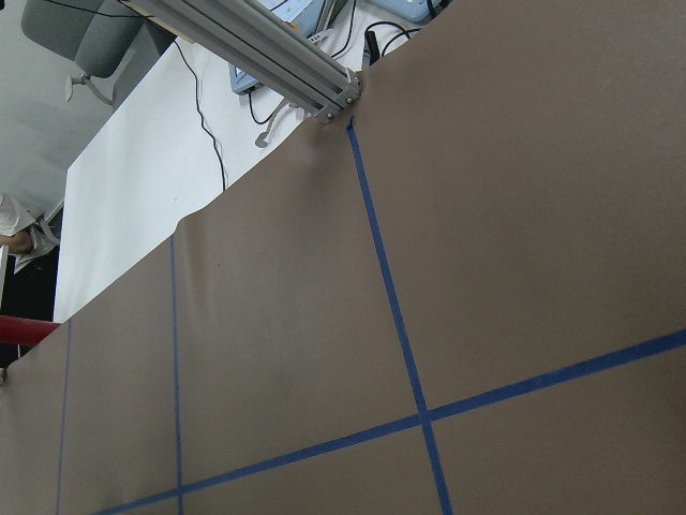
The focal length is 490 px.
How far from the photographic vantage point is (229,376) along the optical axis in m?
0.65

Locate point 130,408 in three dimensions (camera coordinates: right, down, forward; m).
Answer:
(-0.344, 0.246, 0.798)

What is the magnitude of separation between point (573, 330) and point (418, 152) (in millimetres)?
238

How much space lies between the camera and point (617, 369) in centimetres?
35.3

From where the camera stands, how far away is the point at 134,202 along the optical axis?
1.23m

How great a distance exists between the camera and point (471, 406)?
16.49 inches

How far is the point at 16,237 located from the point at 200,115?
1.66 m

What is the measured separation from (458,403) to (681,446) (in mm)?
162

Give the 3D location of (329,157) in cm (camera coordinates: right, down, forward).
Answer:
(-1.7, -12.2, 61.1)

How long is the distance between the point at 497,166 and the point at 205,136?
0.77 m

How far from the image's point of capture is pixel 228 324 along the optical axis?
67.1cm

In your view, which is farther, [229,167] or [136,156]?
[136,156]

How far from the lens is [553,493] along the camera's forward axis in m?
0.36

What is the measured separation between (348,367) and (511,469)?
188 millimetres

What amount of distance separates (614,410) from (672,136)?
0.20 m

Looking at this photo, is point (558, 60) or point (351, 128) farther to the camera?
point (351, 128)

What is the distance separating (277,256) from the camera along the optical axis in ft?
2.08

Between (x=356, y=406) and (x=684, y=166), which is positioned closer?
(x=684, y=166)

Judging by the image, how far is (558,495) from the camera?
0.36 meters

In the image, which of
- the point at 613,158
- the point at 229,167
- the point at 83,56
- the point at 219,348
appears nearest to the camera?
the point at 613,158

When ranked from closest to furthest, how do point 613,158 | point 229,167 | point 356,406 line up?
point 613,158 < point 356,406 < point 229,167

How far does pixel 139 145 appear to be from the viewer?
128.4cm

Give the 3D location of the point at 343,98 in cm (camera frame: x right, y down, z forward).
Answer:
(0.0, -18.7, 58.8)
